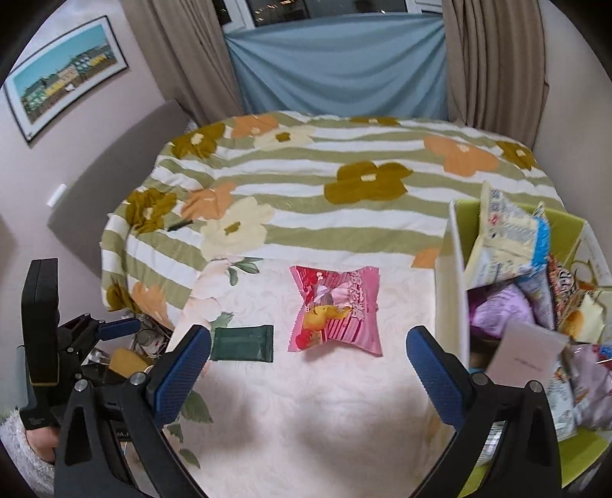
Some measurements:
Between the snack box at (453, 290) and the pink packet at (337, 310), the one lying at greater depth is the pink packet.
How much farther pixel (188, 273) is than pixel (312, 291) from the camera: 16 inches.
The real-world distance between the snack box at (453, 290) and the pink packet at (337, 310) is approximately 5 inches.
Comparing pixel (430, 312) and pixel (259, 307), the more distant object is pixel (259, 307).
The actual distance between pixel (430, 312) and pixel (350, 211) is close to 16 inches.
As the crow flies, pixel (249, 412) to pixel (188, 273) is 21 inches.
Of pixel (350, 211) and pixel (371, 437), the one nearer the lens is pixel (371, 437).
